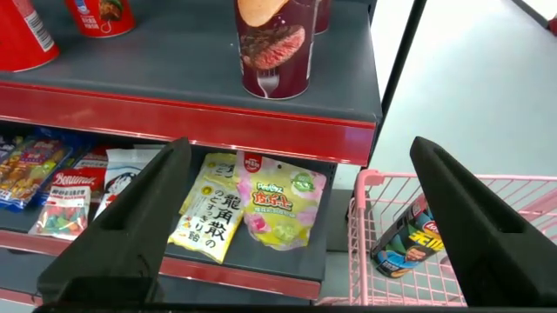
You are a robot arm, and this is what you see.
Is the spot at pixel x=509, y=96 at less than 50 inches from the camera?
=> no
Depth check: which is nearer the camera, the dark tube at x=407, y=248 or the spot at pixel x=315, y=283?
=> the dark tube at x=407, y=248
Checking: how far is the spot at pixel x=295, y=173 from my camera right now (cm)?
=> 50.5 centimetres
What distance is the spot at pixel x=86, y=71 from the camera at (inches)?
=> 11.1 inches
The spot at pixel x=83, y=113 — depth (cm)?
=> 27.3 centimetres
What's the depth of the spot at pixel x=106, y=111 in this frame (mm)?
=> 268 millimetres
